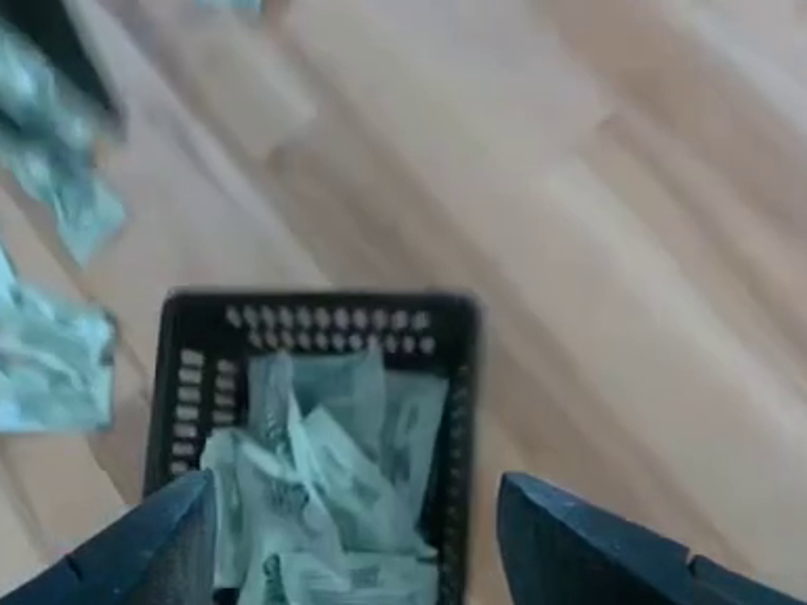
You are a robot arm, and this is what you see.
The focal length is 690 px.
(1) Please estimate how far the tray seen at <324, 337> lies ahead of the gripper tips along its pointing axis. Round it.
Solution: Approximately 6 inches
